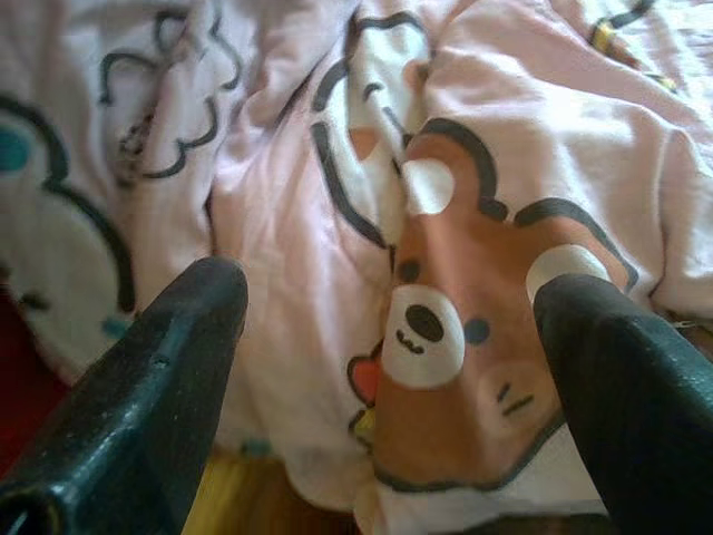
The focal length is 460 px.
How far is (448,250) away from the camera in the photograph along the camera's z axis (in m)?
0.23

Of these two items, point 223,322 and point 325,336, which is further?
point 325,336

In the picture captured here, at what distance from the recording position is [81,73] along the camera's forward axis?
0.23 meters

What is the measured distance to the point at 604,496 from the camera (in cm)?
7.6

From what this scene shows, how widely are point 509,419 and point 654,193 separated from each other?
14.1 centimetres

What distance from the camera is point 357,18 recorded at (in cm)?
30.2

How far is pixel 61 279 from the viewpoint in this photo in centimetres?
27.6

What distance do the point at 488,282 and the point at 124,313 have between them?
22.2cm

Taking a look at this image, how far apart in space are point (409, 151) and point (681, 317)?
174 mm

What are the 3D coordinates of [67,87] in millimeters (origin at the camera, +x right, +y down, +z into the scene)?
(-146, -91, 226)

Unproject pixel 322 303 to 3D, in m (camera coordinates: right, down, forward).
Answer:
(-0.018, 0.020, 0.247)

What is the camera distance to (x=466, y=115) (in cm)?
25.4

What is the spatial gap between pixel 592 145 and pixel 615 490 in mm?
210

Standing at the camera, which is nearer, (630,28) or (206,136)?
(206,136)

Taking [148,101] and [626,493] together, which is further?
[148,101]

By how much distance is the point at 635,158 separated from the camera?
236mm

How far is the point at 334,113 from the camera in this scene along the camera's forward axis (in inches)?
10.79

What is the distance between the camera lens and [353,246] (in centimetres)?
25.6

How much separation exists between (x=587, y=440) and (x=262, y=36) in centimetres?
26.9

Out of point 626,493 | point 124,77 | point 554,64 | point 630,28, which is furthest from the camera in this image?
point 630,28

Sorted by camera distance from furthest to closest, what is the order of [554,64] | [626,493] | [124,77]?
1. [554,64]
2. [124,77]
3. [626,493]

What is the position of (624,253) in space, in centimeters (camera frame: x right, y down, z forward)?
(13.8, -0.7, 22.8)

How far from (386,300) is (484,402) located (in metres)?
0.07
